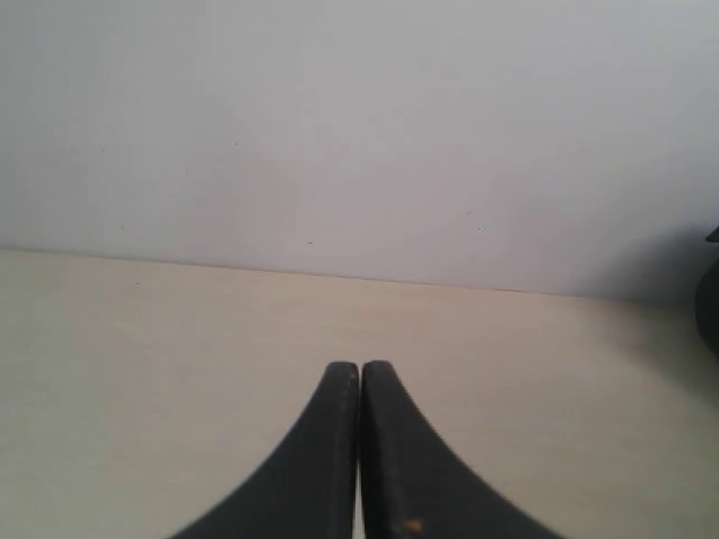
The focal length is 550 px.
How far apart are the surface at (167,325) and the table at (134,383) in real space, point to point, in m? Digits only.
Answer:
0.106
How far does the camera sit from the surface at (103,444), in m? Digits only.
Answer:
0.430
dist the surface at (252,143) to the surface at (364,43), in m? Digits only.
Answer:
0.178
Tell me the distance from the viewpoint to the table at (134,383). I need it in m. Digits only.
Answer:
0.499
What's the depth to the surface at (167,325), in m? Digits only.
Answer:
0.596
The surface at (364,43) or the surface at (145,174): which one is nearer the camera?
Answer:
surface at (364,43)
what is distance of the surface at (40,265) to the camera
I need it in m. Digits only.
Answer:
0.714
